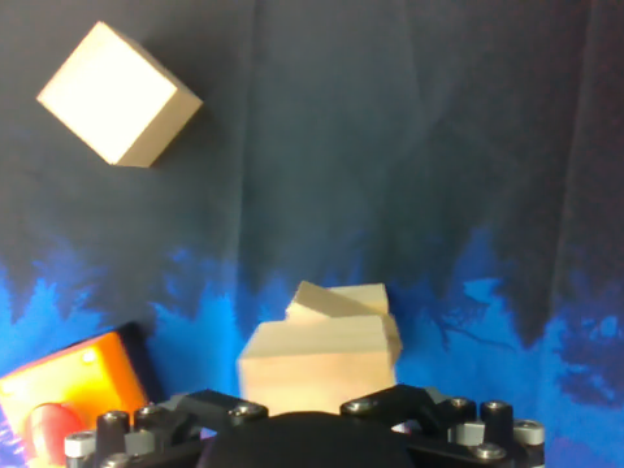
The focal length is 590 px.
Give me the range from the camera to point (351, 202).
Close to 40 centimetres.

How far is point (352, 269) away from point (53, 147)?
Best guess: 23 centimetres.

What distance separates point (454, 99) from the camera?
39 centimetres or so.

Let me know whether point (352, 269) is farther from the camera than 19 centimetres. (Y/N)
Y

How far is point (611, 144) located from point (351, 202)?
The distance is about 17 centimetres.

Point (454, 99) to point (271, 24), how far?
The distance is about 13 centimetres.

